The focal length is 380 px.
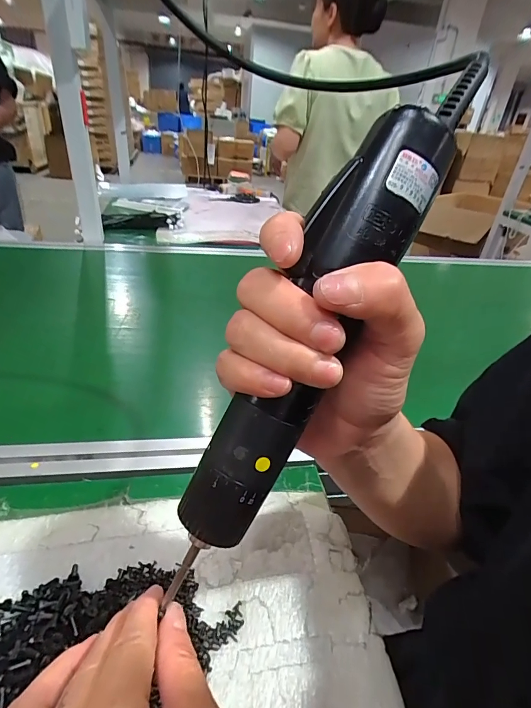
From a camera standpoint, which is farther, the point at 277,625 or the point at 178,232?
the point at 178,232

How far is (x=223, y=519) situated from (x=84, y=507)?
226mm

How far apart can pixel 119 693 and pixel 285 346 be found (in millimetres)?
134

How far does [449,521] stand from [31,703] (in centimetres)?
25.1

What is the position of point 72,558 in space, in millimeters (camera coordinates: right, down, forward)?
(-144, 153, 285)

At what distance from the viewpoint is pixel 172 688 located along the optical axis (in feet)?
0.494

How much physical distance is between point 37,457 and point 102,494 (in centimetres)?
8.6

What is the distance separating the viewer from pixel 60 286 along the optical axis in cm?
81.7

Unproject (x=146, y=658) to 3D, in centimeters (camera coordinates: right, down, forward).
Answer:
(-4.7, 12.0, 14.9)

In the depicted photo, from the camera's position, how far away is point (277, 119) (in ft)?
4.410

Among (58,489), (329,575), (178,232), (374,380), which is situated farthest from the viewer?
(178,232)

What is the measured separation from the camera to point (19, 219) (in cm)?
170.0

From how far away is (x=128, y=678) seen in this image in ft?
0.454

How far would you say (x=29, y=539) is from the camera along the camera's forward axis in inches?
11.64

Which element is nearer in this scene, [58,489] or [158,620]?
[158,620]

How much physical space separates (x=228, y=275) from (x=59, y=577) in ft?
2.200

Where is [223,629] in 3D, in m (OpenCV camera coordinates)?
(-0.028, 0.185, 0.256)

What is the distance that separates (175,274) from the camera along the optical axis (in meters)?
0.805

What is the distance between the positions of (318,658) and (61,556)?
0.196 metres

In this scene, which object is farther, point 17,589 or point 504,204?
point 504,204

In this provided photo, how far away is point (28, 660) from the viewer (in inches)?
8.54

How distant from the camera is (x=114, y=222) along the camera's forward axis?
101.1 cm

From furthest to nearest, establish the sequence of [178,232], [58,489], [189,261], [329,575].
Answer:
[178,232] → [189,261] → [58,489] → [329,575]
